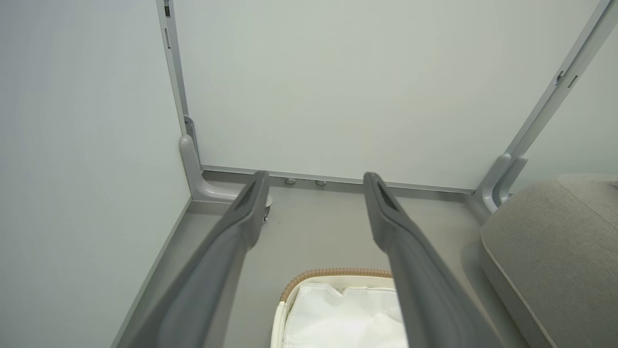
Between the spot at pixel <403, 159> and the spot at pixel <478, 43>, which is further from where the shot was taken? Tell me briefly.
Looks like the spot at pixel <403, 159>.
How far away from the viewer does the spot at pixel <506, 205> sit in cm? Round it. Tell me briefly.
54 cm or so.
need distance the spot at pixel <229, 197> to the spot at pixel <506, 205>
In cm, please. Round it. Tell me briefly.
Roughly 69 cm in a straight line.
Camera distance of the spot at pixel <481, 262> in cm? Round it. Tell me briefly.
Around 59 cm.
